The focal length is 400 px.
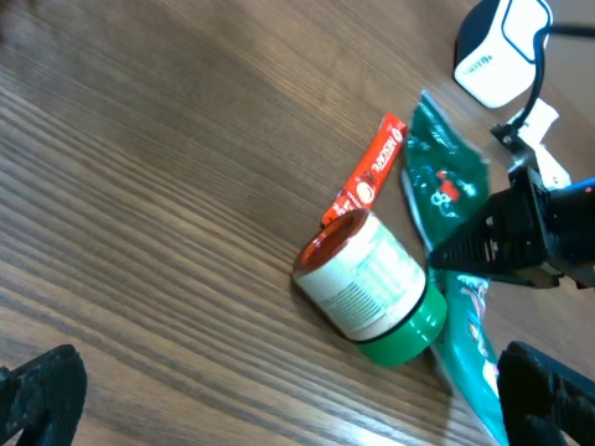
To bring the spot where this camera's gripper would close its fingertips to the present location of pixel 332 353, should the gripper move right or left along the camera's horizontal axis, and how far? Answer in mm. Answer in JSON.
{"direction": "right", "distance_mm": 26}

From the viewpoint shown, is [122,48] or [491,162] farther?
[491,162]

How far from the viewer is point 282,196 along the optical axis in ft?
0.96

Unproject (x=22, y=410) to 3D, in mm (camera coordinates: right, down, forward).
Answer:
(-50, 34, 72)

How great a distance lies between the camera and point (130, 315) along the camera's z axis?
0.21 meters

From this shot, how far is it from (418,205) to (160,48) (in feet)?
0.80

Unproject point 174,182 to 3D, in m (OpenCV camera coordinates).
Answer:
(-0.077, -0.025, 0.250)

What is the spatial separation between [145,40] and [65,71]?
0.06 m

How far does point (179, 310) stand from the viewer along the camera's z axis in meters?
0.23

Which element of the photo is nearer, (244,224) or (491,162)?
(244,224)

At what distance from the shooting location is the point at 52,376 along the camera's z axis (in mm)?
81

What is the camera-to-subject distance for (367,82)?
1.291 feet

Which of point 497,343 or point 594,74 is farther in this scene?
point 594,74

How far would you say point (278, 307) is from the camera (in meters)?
0.26

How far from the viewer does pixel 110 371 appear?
0.20m

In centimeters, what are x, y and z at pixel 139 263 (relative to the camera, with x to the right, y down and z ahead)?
(-8.8, 2.3, 22.4)

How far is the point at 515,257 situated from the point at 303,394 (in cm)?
16.5

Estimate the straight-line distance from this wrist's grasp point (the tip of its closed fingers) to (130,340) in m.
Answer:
0.15

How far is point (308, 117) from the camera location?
0.33 meters

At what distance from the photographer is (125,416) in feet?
0.65

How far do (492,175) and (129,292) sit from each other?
1.377 feet

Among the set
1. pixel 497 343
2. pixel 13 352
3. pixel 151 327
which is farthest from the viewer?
pixel 497 343

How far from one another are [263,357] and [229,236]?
0.08m

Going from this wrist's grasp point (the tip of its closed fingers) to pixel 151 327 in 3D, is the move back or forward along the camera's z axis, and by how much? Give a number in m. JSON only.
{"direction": "forward", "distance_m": 0.122}

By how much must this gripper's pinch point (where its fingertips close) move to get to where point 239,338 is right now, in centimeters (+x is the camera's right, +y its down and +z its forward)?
(-3.3, 3.6, 14.7)

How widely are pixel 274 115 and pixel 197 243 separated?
0.411ft

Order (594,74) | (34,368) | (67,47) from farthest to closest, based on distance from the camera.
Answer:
(594,74) > (67,47) > (34,368)
